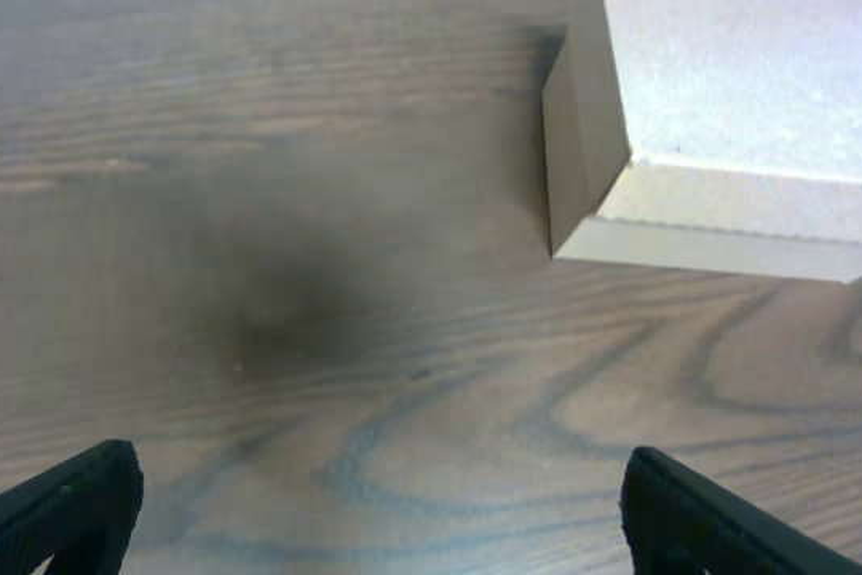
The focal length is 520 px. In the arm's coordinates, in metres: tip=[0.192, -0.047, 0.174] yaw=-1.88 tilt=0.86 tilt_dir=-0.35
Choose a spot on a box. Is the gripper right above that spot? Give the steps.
Box: at (715, 95)
Where the gripper would land: (359, 496)
Offset right in the picture ≈ 0.161 m
Offset up in the picture ≈ 0.170 m
Picture right, in the arm's axes = (cos(yaw), sin(yaw)) = (cos(-1.88), sin(-1.88)) = (-0.304, -0.953)
Picture up, in the arm's axes = (-sin(yaw), cos(yaw)) = (0.953, -0.304)
Move = offset right × picture right + offset up × picture up = 0.161 × (-0.304, -0.953) + 0.170 × (0.953, -0.304) = (0.113, -0.205) m
Target = tip + move = (0.192, -0.047) + (0.113, -0.205) = (0.305, -0.252) m
Length of the move = √(0.113² + (-0.205)²) = 0.234 m
Lined up (within 0.02 m)? 0.234 ≥ 0.02, so no
